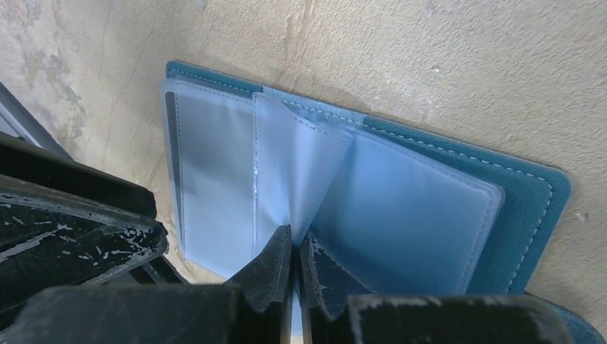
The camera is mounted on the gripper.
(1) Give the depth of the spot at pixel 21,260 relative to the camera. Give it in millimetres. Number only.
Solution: 108
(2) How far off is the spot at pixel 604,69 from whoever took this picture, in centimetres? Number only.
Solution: 7.9
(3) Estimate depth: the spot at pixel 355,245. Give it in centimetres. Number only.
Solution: 12.8
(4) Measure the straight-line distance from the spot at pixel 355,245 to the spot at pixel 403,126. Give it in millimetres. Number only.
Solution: 46
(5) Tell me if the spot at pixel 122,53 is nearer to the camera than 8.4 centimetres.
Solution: No.
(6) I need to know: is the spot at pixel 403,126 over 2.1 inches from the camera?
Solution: Yes.
